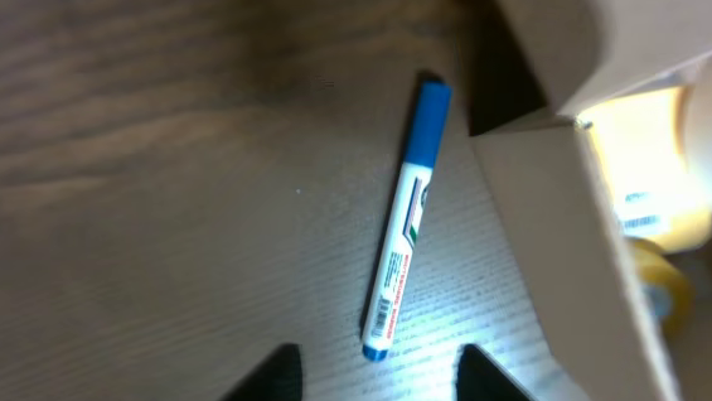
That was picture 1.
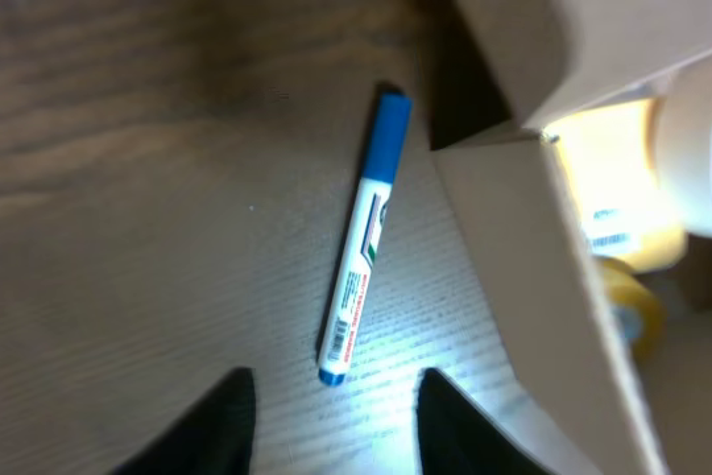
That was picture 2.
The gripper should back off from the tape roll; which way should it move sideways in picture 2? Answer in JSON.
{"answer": "left"}
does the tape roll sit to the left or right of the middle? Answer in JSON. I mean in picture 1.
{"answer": "right"}
